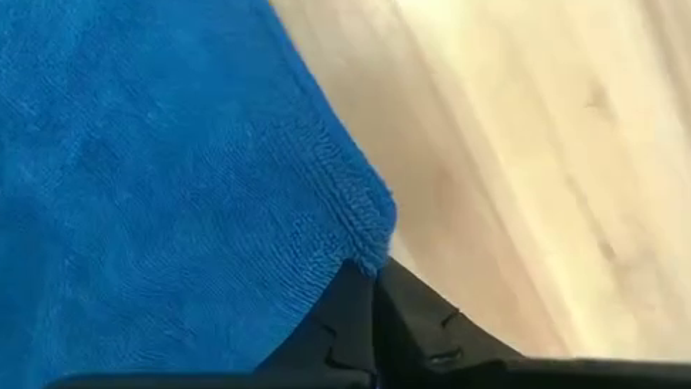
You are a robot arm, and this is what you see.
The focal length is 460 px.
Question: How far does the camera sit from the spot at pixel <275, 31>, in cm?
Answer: About 14.7 centimetres.

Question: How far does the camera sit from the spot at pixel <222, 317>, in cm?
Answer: About 16.1 centimetres.

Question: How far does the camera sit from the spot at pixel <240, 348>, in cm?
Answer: About 16.1 centimetres.

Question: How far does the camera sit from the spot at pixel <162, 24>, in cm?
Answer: About 14.5 centimetres.

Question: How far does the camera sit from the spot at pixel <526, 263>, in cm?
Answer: About 17.6 centimetres.

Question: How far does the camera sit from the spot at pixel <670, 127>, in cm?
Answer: About 17.4 centimetres.

